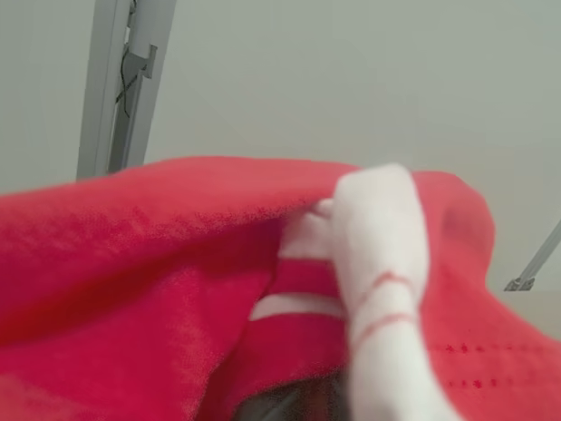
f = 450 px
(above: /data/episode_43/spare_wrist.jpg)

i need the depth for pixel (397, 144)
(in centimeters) 79.4 cm.
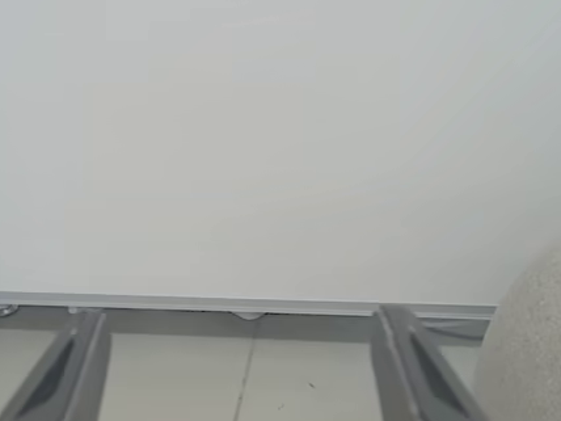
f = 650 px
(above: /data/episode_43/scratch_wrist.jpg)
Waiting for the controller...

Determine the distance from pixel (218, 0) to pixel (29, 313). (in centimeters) 54.1 cm.
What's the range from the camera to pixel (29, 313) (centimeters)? 91.2 cm.
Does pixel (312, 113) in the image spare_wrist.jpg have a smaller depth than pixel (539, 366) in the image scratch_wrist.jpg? No.
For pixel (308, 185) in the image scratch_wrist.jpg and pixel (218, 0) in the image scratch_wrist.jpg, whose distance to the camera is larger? Pixel (308, 185) in the image scratch_wrist.jpg.
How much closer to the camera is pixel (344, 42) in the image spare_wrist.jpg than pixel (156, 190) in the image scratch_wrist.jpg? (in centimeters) 10.5 cm.
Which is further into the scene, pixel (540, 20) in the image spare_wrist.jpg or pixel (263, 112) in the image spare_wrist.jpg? Pixel (540, 20) in the image spare_wrist.jpg.
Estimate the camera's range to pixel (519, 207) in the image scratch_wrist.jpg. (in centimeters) 73.6 cm.
